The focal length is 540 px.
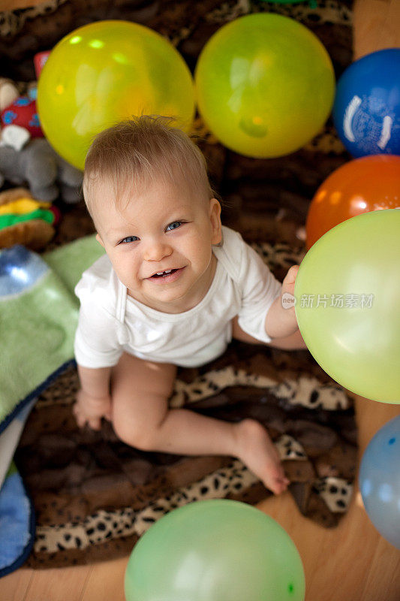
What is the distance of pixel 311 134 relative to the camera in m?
1.34

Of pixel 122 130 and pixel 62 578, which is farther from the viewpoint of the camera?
pixel 62 578

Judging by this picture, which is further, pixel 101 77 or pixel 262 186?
pixel 262 186

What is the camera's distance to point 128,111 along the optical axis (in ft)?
3.76

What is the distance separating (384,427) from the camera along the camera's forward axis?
1.04 m

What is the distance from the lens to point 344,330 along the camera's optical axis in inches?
27.3

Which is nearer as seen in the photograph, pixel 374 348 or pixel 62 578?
pixel 374 348

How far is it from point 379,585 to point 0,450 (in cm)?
84

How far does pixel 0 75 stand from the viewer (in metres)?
1.60

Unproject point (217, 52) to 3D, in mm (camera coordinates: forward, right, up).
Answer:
(1265, 40, 574)

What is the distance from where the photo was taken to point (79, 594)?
111 centimetres

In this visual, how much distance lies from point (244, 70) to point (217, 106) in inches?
4.0

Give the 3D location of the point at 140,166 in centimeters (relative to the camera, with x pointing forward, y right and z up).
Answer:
(83, -9, 20)

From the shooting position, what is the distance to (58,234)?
145 centimetres

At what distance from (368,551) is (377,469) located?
26 cm

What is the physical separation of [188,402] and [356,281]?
70 cm

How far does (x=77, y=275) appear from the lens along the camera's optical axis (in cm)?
136

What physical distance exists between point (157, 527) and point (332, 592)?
1.34 ft

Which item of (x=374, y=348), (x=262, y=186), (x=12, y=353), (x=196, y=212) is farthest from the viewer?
(x=262, y=186)

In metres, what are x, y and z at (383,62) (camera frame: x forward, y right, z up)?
(1.26, 0.42, 0.55)

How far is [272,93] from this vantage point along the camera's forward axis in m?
1.22

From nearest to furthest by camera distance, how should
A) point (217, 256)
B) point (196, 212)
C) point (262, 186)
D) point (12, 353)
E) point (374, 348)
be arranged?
point (374, 348), point (196, 212), point (217, 256), point (12, 353), point (262, 186)

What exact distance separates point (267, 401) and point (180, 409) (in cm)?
21
